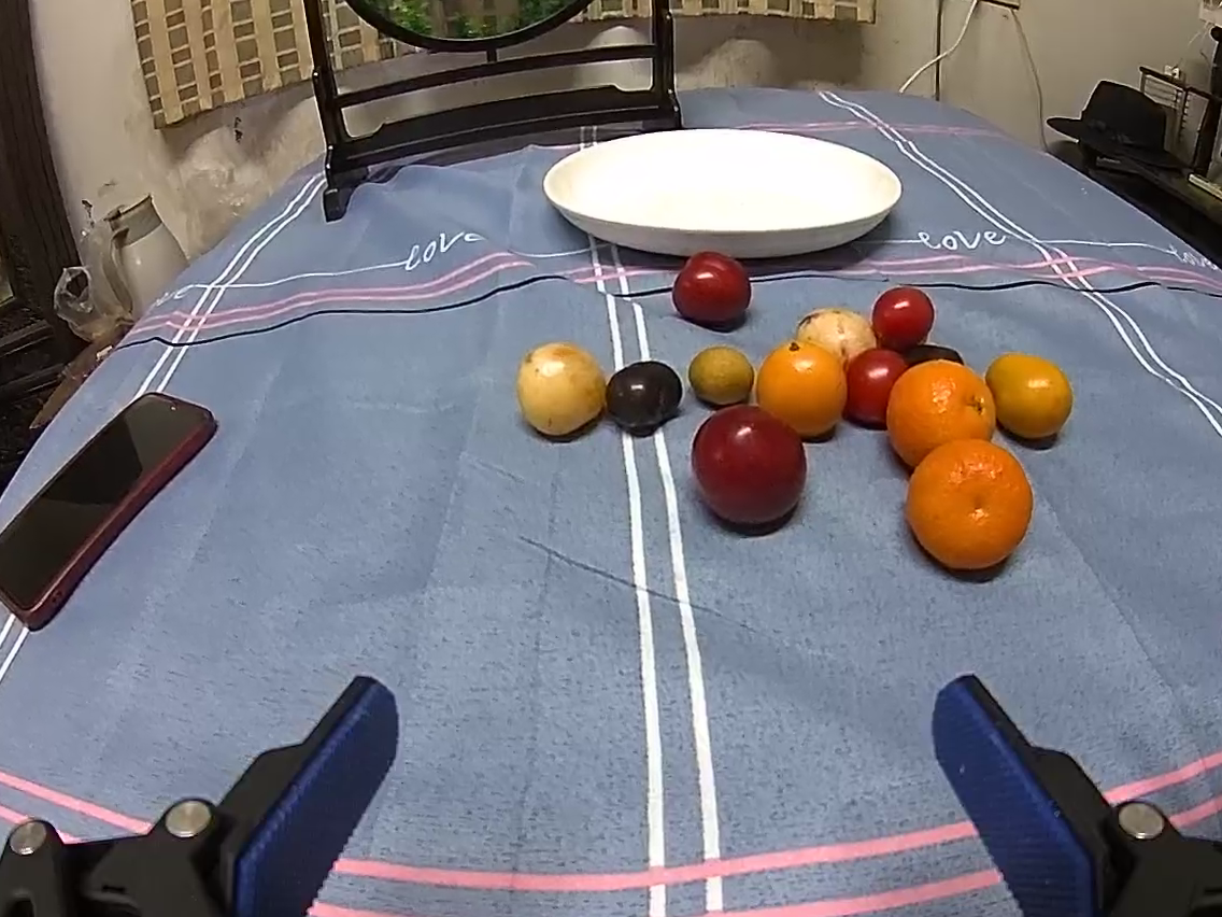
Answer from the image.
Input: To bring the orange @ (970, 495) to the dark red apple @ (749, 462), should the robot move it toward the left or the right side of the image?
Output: left
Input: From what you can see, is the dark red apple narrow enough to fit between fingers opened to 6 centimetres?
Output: yes
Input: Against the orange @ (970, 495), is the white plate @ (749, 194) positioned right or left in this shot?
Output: left
